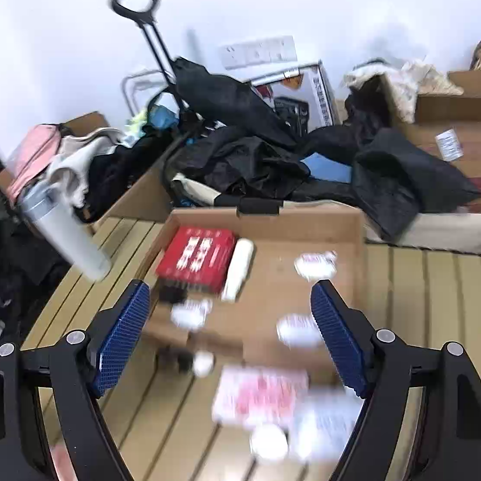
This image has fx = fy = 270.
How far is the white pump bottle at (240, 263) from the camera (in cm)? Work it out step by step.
Actual size ≈ 10.0 cm
Edge pixels: (228, 301), (248, 239)
Size in the image = √((248 − 228)² + (301 − 239)²) = 65 px
Distance from the camera = focal length × actual size ÷ size in the image = 270 × 10.0 ÷ 65 = 41.5 cm
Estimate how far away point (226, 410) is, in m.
0.242
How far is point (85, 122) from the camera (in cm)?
117.1
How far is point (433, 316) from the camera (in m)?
0.257
